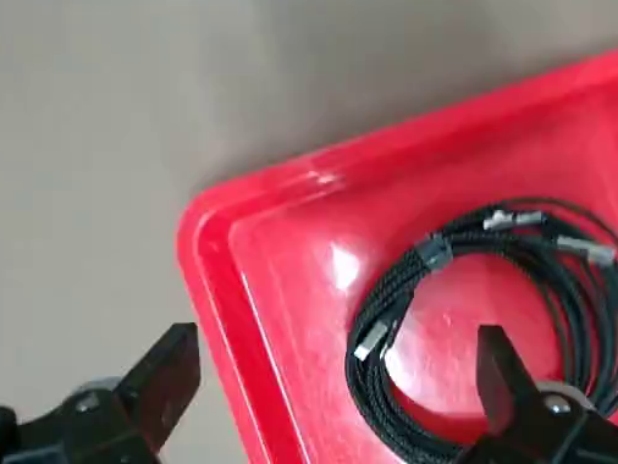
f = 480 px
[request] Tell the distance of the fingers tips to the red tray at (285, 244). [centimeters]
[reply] Roughly 18.0 centimetres.
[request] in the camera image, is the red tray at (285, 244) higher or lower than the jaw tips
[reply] Higher.
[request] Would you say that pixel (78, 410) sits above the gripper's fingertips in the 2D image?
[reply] No.
